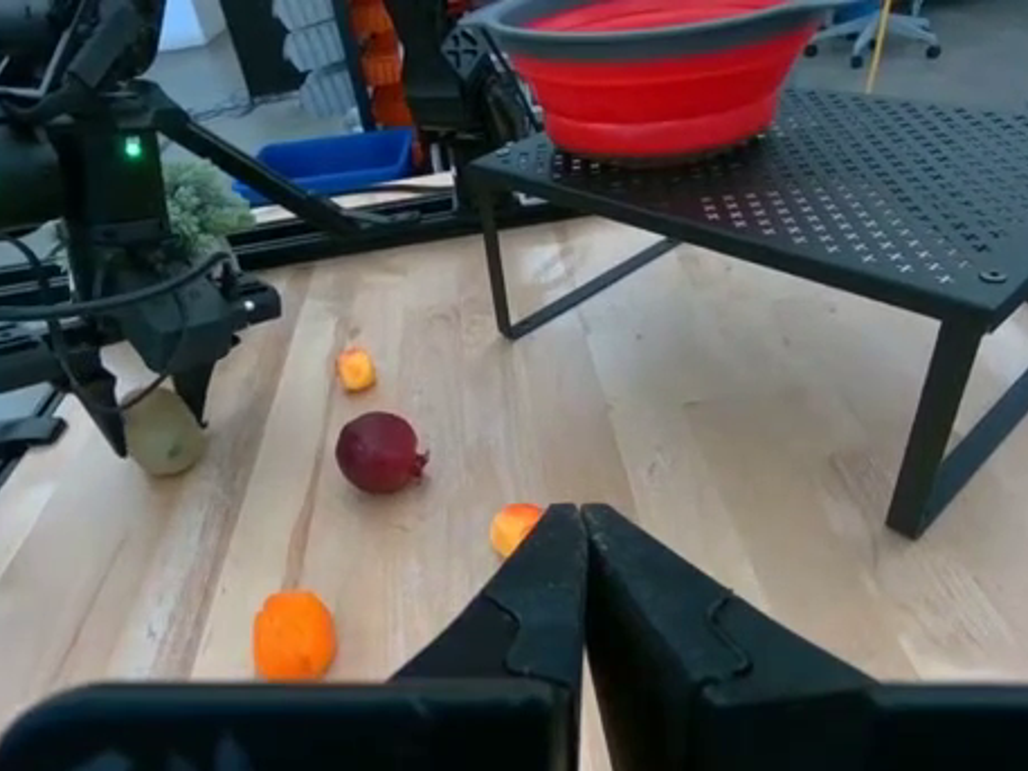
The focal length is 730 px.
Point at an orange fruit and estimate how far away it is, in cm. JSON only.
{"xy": [293, 632], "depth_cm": 33.5}
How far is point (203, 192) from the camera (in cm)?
60.0
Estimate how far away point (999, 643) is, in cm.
30.9
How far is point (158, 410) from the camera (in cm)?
46.8
